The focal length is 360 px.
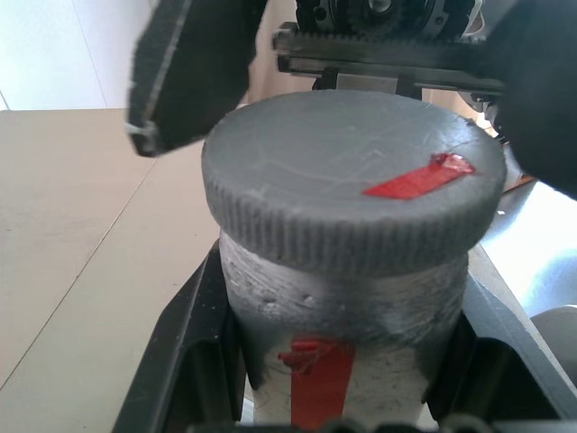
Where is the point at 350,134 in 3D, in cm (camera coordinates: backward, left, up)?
(-6.1, -1.0, 1.4)

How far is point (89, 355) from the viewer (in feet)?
0.835

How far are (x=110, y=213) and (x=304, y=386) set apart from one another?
0.393 metres

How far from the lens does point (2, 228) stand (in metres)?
0.380

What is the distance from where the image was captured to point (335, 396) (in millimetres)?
65

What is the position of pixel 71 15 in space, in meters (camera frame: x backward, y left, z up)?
(-0.879, 0.545, 0.507)

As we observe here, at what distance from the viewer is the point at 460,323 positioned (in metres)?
0.064

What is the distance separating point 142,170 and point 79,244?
5.94 inches

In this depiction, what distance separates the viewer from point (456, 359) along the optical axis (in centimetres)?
6.4

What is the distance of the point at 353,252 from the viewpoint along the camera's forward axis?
0.052 meters

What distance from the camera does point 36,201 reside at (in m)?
0.423

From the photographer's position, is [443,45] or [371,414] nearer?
[371,414]

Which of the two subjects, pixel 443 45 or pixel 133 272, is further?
pixel 133 272

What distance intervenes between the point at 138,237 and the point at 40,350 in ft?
0.437

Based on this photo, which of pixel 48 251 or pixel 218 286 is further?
pixel 48 251

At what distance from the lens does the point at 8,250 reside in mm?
351

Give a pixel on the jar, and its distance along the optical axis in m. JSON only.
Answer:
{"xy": [347, 312], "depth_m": 0.055}

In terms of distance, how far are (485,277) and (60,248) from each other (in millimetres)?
400
